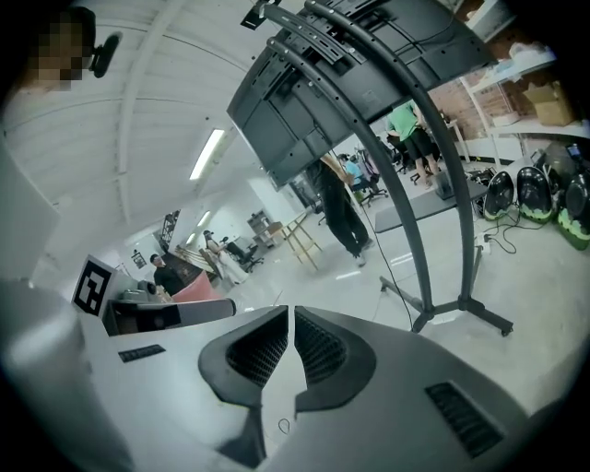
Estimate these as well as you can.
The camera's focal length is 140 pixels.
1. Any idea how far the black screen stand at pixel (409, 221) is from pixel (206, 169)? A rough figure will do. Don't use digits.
Three hundred seventy-four centimetres
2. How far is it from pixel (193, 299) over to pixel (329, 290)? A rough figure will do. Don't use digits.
One hundred seventy-six centimetres
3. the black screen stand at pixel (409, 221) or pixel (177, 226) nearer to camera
The black screen stand at pixel (409, 221)
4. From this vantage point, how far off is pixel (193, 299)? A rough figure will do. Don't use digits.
One hundred fifty-seven centimetres
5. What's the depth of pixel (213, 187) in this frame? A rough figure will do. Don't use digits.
Three hundred ninety-three centimetres
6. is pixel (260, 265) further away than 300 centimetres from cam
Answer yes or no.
Yes
